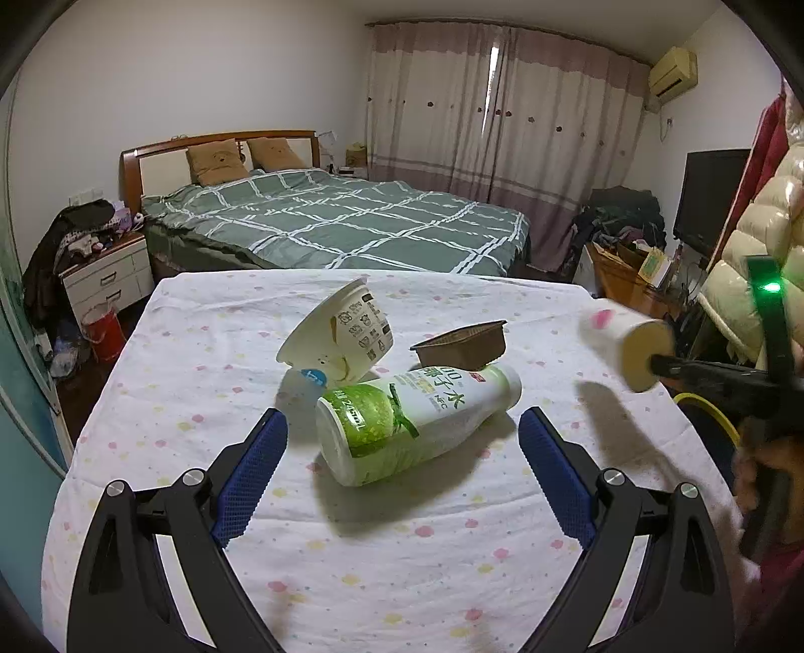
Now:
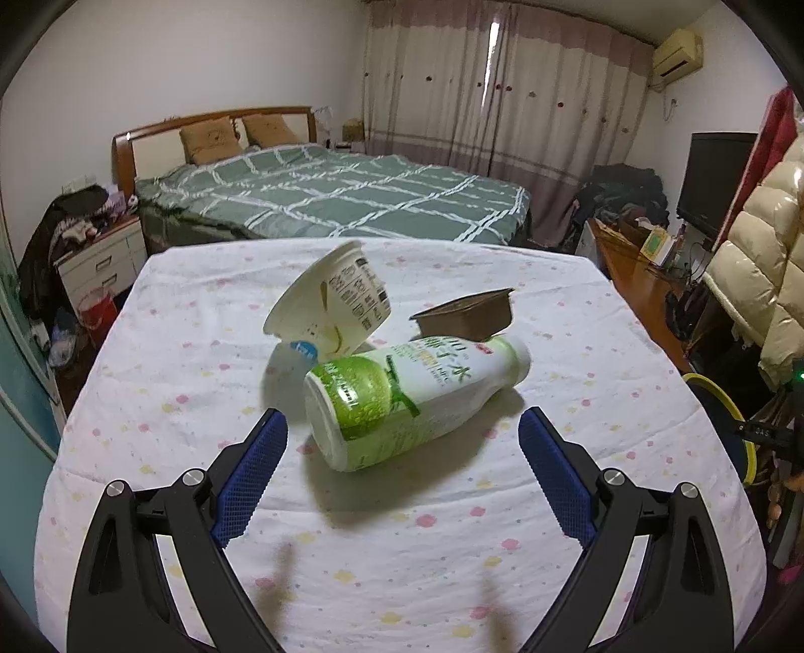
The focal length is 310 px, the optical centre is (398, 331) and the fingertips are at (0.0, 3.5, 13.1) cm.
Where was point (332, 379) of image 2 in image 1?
[342, 404]
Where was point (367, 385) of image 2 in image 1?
[372, 410]
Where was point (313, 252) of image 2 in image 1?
[320, 284]
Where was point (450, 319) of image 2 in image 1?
[447, 350]
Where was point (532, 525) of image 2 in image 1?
[522, 536]
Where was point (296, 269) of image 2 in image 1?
[304, 299]
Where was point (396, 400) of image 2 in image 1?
[398, 423]
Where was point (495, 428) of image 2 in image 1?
[488, 449]
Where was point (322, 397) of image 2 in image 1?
[333, 420]
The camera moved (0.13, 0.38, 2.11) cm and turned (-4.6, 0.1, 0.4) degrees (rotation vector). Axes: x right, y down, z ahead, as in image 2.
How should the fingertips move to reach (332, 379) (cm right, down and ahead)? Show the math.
Same point in image 1: (342, 404)
Lens distortion: small
With the camera's turn undone = (342, 404) rotated by (4.6, -0.1, -0.4) degrees = (343, 379)
Shift in x = 343 - 332 = 11 px
Pixels from centre = 343 - 398 = -55 px
Depth = (focal length · move right - pixels from centre · move ahead) / shift = (310 · 0.13 - (-55) · 2.11) / 11 = (40.3 - (-116.05)) / 11 = 156.35 / 11 = 14.2 cm
Right of the camera = (x - centre x) · depth / focal length = (332 - 398) · 14.2 / 310 = -3.0 cm
Down from the camera = (y - centre y) · depth / focal length = (379 - 331) · 14.2 / 310 = 2.2 cm
Offset = (right, down, depth) - fingertips = (-3.0, 2.2, 14.2) - (0.0, 3.5, 13.1) = (-3.0, -1.3, 1.1) cm
Would closing now pinch that exact spot? maybe
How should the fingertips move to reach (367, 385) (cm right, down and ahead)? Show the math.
Same point in image 1: (372, 410)
Lens distortion: small
With the camera's turn undone = (372, 410) rotated by (4.6, -0.1, -0.4) degrees = (372, 384)
Shift in x = 372 - 367 = 5 px, too small to triangulate
Depth ≈ 14.5 cm
Right of the camera = (x - centre x) · depth / focal length = (367 - 398) · 14.5 / 310 = -1.4 cm
Down from the camera = (y - centre y) · depth / focal length = (385 - 331) · 14.5 / 310 = 2.5 cm
Offset = (right, down, depth) - fingertips = (-1.4, 2.5, 14.5) - (0.0, 3.5, 13.1) = (-1.4, -1.0, 1.4) cm
Would closing now pinch that exact spot? no
